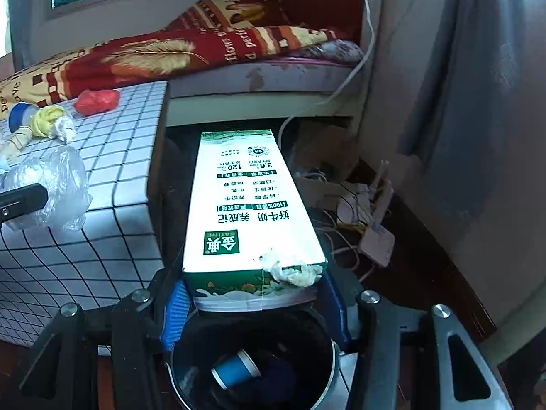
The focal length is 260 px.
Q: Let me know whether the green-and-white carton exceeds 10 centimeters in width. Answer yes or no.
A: No.
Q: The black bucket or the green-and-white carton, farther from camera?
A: The black bucket.
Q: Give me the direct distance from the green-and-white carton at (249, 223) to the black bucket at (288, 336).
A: 40.9 centimeters.
